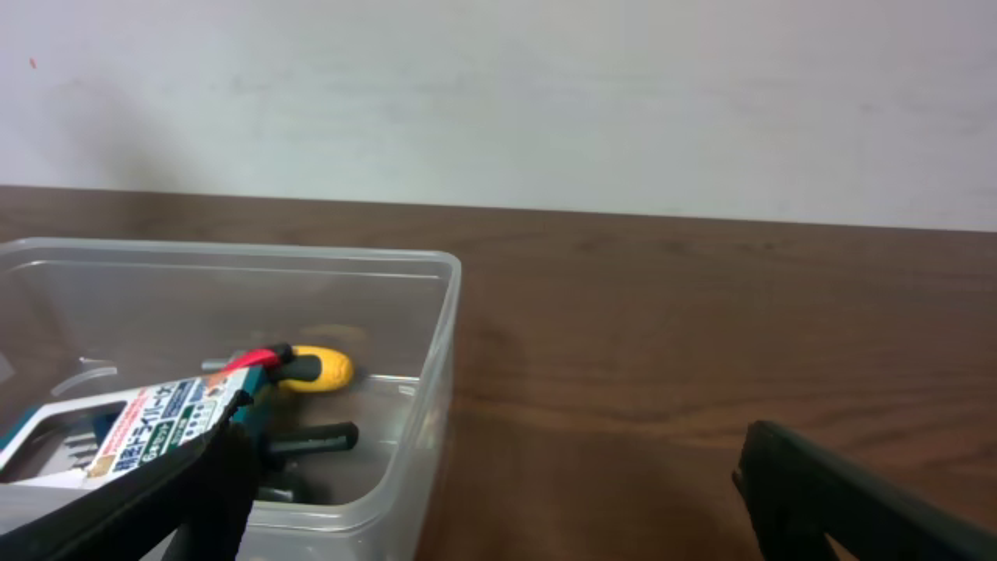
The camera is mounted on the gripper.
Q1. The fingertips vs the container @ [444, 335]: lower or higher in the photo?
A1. The fingertips are lower in the photo.

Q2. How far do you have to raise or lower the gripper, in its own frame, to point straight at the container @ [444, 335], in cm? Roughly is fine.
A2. Go 6 centimetres down.

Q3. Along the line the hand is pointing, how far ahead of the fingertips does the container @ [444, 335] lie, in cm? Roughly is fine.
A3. 14 centimetres.

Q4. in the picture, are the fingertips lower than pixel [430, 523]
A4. No.

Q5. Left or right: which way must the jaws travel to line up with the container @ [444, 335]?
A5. My answer: left.

